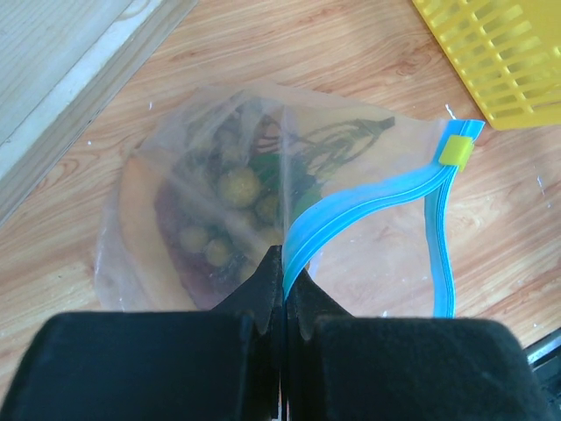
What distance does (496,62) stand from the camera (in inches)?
12.64

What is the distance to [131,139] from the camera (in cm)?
31.5

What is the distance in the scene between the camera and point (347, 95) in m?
0.357

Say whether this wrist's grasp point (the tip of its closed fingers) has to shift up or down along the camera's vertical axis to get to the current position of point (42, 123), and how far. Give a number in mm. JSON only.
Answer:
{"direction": "up", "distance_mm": 86}

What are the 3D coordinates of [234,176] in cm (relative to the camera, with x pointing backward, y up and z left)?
(-32.8, 3.5, 4.9)

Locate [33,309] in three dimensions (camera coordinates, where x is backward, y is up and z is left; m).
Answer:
(-0.299, -0.084, 0.223)

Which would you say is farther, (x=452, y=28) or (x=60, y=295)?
(x=452, y=28)

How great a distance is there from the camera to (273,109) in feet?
1.119

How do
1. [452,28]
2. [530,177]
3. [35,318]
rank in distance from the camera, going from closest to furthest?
[35,318]
[452,28]
[530,177]

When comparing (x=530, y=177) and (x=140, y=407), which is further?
(x=530, y=177)

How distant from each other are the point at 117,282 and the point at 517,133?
46.8 centimetres

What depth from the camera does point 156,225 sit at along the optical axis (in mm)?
325

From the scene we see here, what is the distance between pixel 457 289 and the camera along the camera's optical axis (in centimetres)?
38.7

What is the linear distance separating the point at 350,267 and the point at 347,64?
0.212 metres

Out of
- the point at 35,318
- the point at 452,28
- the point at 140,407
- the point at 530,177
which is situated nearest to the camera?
the point at 140,407

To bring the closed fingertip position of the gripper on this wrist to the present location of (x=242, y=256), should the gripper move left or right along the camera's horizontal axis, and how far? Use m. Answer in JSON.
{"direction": "left", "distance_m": 0.040}

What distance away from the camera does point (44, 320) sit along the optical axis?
301 mm

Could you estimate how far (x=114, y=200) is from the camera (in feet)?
1.025

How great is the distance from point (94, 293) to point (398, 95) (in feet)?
1.192

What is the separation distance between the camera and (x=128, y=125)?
0.314 metres

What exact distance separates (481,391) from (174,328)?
29 mm

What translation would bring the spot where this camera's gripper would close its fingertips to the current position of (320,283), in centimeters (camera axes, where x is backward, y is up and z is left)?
(-20.5, -5.4, -3.6)

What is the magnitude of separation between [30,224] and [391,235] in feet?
1.138

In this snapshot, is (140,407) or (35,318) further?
(35,318)

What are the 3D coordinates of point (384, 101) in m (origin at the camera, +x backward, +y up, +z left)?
(-0.365, 0.120, -0.105)

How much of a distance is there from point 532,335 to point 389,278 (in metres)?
0.206

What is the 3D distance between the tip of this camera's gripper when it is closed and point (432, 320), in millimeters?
116
